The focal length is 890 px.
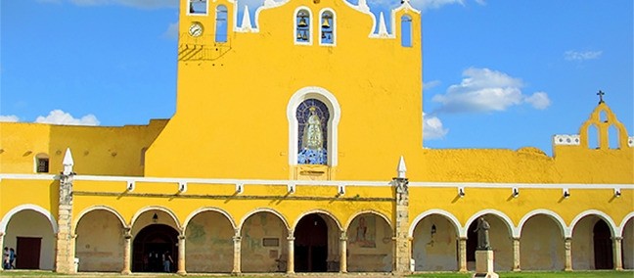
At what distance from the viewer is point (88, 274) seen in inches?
1161

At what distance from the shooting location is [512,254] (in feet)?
110

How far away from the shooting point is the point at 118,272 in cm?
3145

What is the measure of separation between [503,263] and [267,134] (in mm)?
10342

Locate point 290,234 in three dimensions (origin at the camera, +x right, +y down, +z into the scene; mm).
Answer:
(-938, 3324, 30875)

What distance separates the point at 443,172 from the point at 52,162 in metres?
15.6

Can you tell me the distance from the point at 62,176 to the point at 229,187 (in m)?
5.69

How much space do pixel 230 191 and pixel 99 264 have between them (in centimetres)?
569

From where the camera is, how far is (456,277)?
28.9 metres

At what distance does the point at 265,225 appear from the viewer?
32.8 meters

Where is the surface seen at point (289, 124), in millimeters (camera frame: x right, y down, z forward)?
(-1057, -538, 33594)

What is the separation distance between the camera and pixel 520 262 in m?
33.9

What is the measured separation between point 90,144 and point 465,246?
50.9ft

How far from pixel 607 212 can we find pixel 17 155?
2307cm

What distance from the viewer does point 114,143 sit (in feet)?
118

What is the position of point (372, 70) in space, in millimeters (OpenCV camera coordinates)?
(2143, -2636, 34344)

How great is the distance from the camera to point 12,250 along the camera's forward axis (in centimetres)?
3253

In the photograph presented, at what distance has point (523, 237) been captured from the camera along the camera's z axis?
34.2m
